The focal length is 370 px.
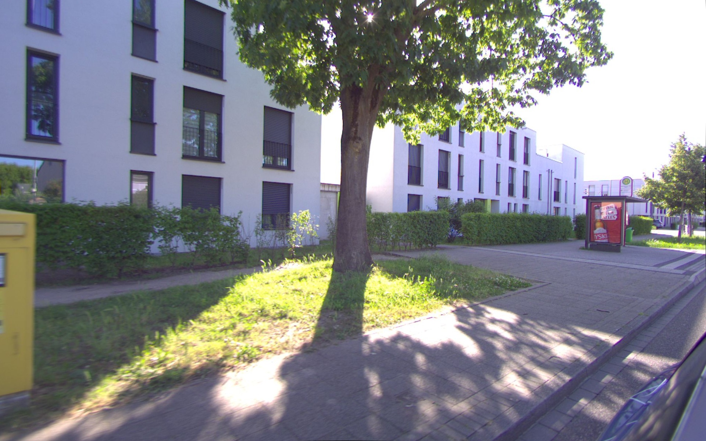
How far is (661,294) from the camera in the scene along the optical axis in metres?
6.80

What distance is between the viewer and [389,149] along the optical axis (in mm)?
19683

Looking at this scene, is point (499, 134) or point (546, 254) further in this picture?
point (499, 134)

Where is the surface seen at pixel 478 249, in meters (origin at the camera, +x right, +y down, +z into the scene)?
(4.63, 1.14, 12.98)

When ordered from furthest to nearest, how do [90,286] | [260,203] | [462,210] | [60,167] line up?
[462,210], [260,203], [60,167], [90,286]

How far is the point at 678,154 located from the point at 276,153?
26.8m

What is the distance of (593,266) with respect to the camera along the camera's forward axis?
9.87m

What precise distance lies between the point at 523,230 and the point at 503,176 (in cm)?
1156

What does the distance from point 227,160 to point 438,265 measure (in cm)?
856

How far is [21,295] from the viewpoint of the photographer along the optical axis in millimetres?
5374

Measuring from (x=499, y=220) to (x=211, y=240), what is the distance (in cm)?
1298

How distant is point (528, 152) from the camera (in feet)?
106

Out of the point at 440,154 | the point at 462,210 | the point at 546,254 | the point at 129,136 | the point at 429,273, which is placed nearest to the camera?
the point at 429,273

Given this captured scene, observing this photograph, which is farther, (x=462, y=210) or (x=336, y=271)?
(x=462, y=210)

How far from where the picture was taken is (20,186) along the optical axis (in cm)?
954

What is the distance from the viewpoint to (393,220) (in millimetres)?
12189

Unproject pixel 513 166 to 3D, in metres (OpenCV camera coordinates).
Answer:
(13.86, -3.99, 30.57)

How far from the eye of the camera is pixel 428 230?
1365 centimetres

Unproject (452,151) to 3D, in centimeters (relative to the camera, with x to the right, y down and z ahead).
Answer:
(667, -402, 2342)

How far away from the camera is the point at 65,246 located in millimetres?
6469

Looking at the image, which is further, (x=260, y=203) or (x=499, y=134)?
(x=499, y=134)

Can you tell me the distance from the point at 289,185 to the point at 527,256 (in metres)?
9.22

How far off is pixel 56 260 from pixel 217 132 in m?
7.59
